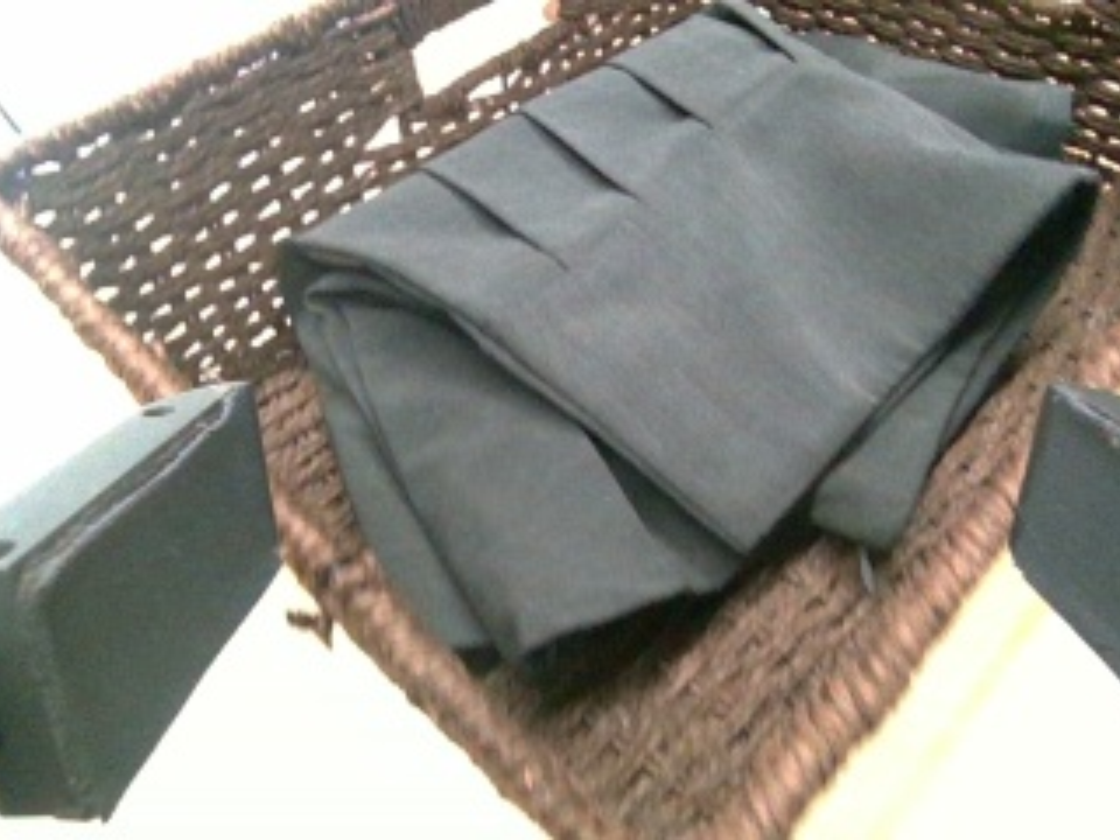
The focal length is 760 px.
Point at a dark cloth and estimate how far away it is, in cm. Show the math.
Location: (663, 320)
Opposite edges: (334, 431), (1091, 178)
Size in pixels = sqrt((1091 - 334)^2 + (431 - 178)^2) = 798 px
Real size: about 27.9 cm
Distance = focal length * real size / size in pixels = 760 * 27.9 / 798 = 26.6 cm
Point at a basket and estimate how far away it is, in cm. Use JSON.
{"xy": [145, 204], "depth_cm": 24.8}
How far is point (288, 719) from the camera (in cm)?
24.2
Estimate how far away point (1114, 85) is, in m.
0.334
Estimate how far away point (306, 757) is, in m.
0.235
